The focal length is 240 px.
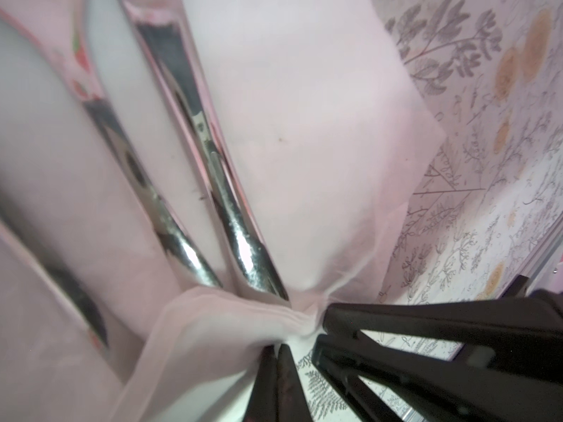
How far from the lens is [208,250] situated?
0.229 feet

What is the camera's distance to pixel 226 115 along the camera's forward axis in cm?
6.5

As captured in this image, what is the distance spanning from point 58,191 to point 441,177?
16.6 centimetres

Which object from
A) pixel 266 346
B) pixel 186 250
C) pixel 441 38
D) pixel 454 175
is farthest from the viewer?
pixel 454 175

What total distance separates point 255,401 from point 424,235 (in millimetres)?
130

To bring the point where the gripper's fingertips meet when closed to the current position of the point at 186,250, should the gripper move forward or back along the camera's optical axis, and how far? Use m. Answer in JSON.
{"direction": "back", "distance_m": 0.026}

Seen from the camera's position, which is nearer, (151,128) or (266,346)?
(151,128)

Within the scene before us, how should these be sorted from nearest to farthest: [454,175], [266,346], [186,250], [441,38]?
[186,250] < [266,346] < [441,38] < [454,175]

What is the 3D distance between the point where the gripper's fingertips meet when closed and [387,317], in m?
0.048

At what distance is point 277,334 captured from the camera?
0.086m

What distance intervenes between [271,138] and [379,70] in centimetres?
5.2

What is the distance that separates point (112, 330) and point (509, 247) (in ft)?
1.135

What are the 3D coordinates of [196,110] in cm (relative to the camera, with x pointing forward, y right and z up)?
(6.0, -2.1, 2.3)

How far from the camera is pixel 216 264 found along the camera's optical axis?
0.072m

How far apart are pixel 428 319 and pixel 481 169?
13.0 cm

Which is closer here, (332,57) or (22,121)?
(22,121)

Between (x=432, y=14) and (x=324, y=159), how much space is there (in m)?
0.077

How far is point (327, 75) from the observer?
7.9 centimetres

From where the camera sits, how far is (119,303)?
0.060 m

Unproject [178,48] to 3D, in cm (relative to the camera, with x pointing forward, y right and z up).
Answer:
(5.5, -2.3, 3.4)

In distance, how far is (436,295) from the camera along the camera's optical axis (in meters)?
0.180

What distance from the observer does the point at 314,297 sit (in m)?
0.101

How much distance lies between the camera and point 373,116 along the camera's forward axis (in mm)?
95

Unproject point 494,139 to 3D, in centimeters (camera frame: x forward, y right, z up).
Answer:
(16.5, 14.5, 4.5)

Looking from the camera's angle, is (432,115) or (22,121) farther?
(432,115)

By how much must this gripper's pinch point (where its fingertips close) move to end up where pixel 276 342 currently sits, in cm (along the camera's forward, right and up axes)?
(-0.4, 0.0, 0.8)

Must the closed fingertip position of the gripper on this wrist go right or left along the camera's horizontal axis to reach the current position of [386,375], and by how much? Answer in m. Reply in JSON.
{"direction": "right", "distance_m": 0.038}
